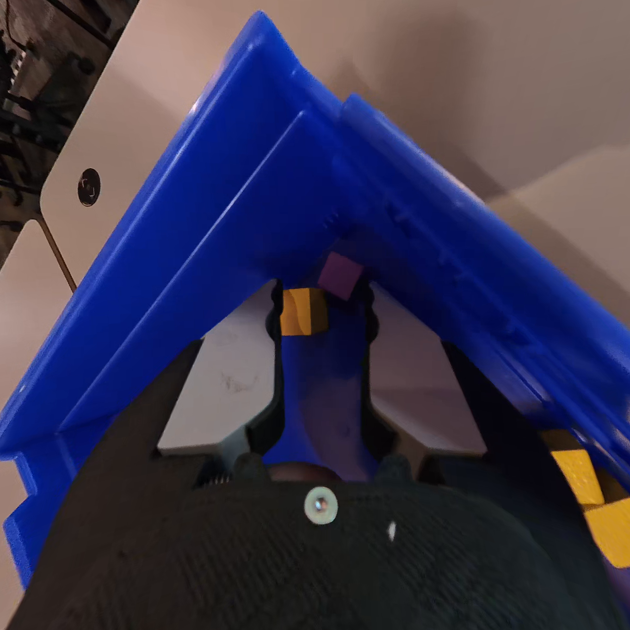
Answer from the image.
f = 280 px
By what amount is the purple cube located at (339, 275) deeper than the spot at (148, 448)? It's 3.3 inches deeper.
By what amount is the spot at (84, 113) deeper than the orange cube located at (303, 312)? It's 4.8 inches deeper.
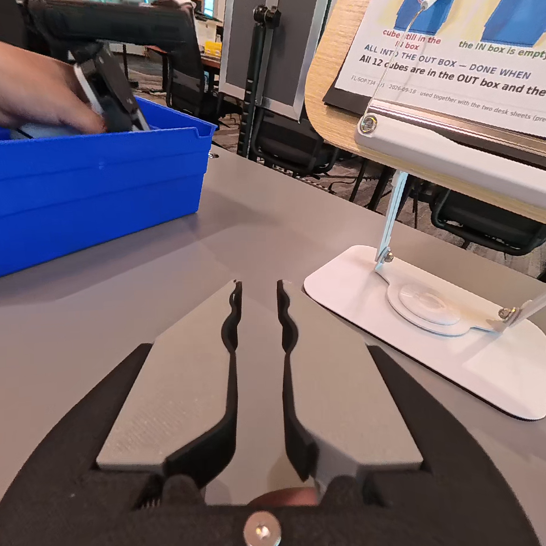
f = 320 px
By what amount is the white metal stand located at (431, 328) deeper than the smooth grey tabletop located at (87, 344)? It's 3.4 inches deeper.
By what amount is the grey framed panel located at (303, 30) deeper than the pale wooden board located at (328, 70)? It's 16.2 inches deeper.
